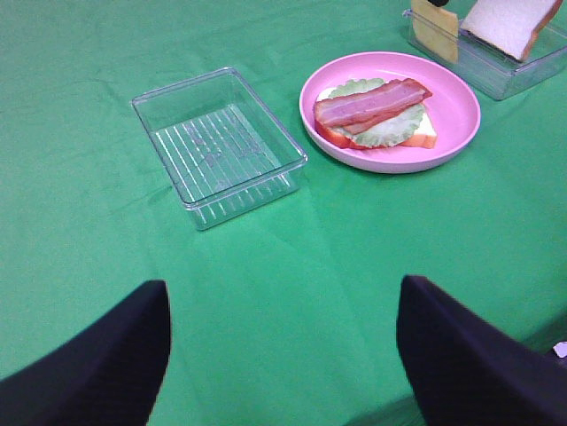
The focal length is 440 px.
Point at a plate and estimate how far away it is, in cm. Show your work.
Pixel: (454, 110)
Edges: (300, 112), (479, 112)
Size in the image = 479 − 300 = 179 px
Physical size ≈ 20.7 cm
Depth = focal length × physical size ÷ size in the image = 440 × 20.7 ÷ 179 = 50.9 cm
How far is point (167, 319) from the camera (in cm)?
11.8
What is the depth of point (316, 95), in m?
0.56
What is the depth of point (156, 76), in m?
0.62
